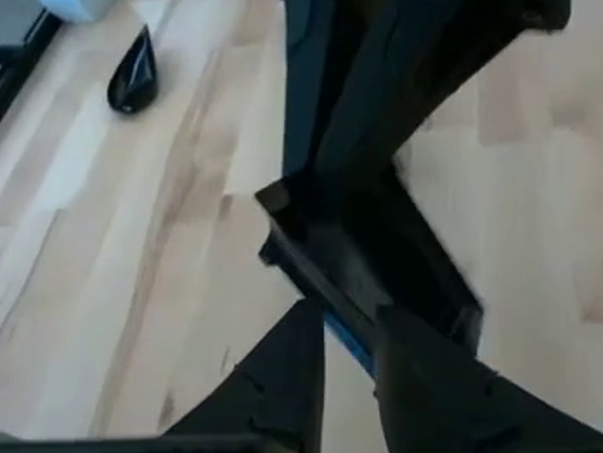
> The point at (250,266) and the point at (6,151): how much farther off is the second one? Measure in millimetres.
160 millimeters
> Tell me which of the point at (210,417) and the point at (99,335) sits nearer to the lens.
The point at (210,417)
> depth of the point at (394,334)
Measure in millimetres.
89 millimeters
